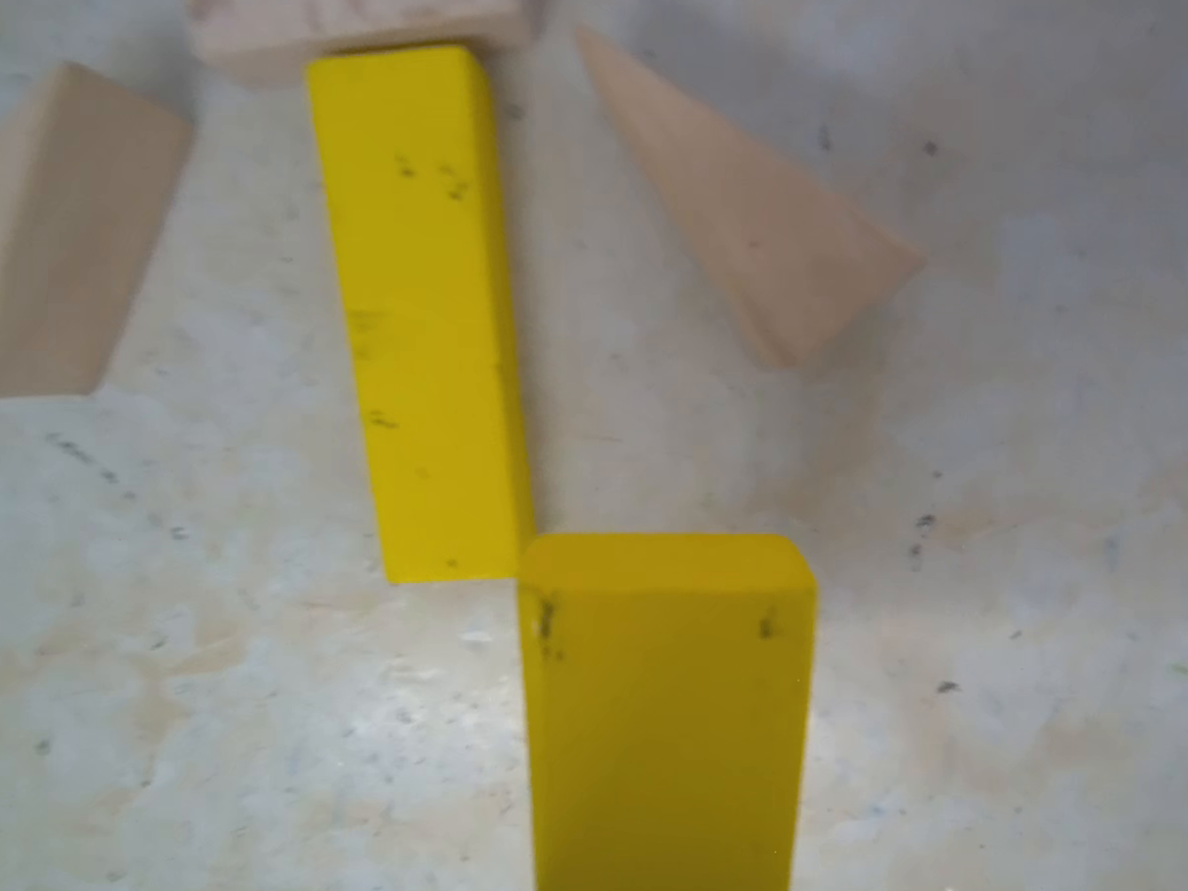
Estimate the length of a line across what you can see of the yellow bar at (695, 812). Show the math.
Physical span ≈ 2.7 cm
Opposite edges: (533, 812), (796, 812)
Span in the image = 796 - 533 = 263 px
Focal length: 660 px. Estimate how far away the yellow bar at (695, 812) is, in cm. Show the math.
Depth = focal length * physical span / span in the image = 660 * 2.7 / 263 = 6.8 cm
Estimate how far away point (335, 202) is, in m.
0.118
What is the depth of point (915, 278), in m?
0.131
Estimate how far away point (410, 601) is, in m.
0.152
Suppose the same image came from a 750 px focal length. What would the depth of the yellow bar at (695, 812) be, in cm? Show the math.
Depth = focal length * physical span / span in the image = 750 * 2.7 / 263 = 7.7 cm
